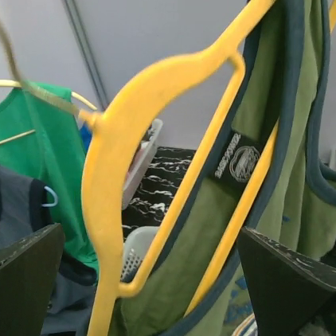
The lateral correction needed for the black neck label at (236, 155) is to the right.
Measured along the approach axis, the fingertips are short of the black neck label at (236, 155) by 2.9 inches.
